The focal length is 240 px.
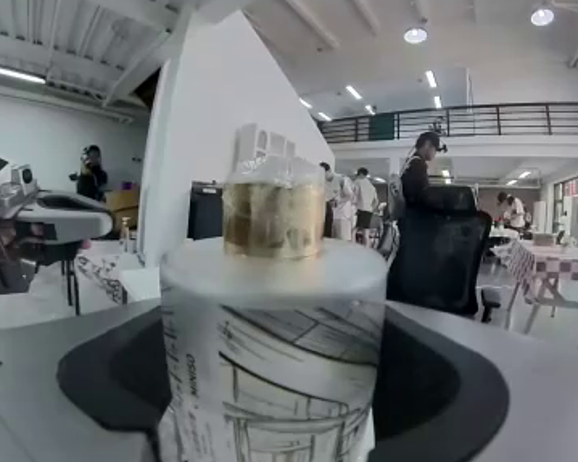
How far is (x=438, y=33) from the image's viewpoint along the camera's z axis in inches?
183.53

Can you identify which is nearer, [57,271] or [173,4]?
[173,4]

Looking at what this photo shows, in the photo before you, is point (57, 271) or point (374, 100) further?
point (374, 100)

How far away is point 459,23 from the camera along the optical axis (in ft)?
13.905

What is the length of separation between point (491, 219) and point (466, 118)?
5.867 m

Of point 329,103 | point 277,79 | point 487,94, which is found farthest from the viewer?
point 329,103

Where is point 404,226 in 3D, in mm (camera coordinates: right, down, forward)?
(737, -13, 1486)

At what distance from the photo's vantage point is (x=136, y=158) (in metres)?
4.418

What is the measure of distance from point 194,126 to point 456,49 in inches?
282.80

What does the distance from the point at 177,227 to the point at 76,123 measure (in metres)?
4.091

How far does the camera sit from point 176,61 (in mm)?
1388

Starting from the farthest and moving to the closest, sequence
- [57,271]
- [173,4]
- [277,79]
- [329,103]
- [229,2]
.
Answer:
[329,103] > [277,79] > [57,271] > [173,4] > [229,2]

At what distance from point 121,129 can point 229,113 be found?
302.1 cm

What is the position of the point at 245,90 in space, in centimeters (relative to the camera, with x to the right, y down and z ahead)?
(-59.3, -190.2, 291.7)

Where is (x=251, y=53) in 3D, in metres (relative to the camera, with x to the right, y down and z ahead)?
(-0.527, -2.544, 2.890)

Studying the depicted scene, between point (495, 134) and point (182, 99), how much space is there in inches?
258.35

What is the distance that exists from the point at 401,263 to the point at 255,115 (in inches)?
109.30

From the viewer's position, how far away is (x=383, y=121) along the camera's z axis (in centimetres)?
622.4

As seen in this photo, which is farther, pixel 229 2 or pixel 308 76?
pixel 308 76

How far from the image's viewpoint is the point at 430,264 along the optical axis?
136.7 centimetres

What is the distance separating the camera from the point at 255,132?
9.370 ft

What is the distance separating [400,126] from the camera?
6.029 metres

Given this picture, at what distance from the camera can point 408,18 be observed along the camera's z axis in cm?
470.9
